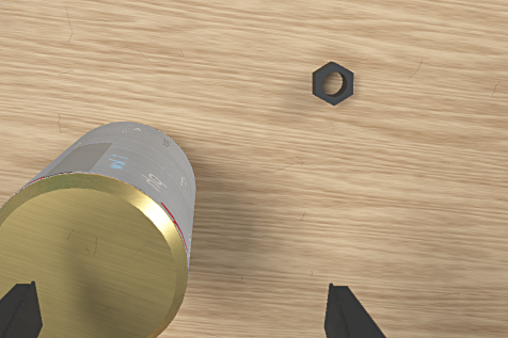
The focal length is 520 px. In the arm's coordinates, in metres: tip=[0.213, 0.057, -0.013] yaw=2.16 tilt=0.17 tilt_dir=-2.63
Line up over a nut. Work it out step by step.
Nut: at (344, 90)
Spot straight below the gripper: (186, 268)
Offset right in the picture: about 0.077 m
Offset up in the picture: about 0.053 m
Picture right, in the arm's axes = (cos(yaw), sin(yaw)) = (cos(2.16), sin(2.16)) = (-0.556, 0.831)
Picture up, in the arm's axes = (-sin(yaw), cos(yaw)) = (-0.831, -0.556)
Move = offset right * picture right + offset up * picture up = 0.077 * (-0.556, 0.831) + 0.053 * (-0.831, -0.556) = (-0.087, 0.035) m
Goal = tip + move = (0.213, 0.057) + (-0.087, 0.035) = (0.126, 0.092) m
Length of the move = sqrt((-0.087)^2 + 0.035^2) = 0.094 m
Lined up already (within 0.02 m)? 0.094 >= 0.02, so no
